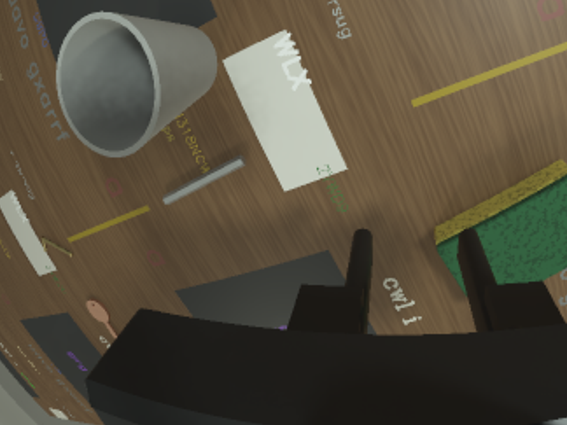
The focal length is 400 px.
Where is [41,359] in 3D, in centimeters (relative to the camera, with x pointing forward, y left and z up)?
(49.7, 36.0, -22.5)

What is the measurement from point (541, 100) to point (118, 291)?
36.8 centimetres

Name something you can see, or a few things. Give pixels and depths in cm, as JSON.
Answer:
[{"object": "key", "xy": [100, 313], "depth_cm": 37.4}, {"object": "cup", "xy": [123, 79], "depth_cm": 21.3}, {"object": "sponge", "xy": [527, 228], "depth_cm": 19.5}]

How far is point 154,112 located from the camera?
0.16 meters

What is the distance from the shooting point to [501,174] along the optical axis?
0.21m

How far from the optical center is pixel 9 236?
0.38 m

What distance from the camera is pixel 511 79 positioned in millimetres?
184

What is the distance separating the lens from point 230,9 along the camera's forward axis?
0.21 metres

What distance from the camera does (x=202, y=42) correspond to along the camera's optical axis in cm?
20.8

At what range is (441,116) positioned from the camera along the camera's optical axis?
0.20 meters

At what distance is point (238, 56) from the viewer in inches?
8.72

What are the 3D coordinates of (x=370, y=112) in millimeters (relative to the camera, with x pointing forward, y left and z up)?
(215, -48, 56)
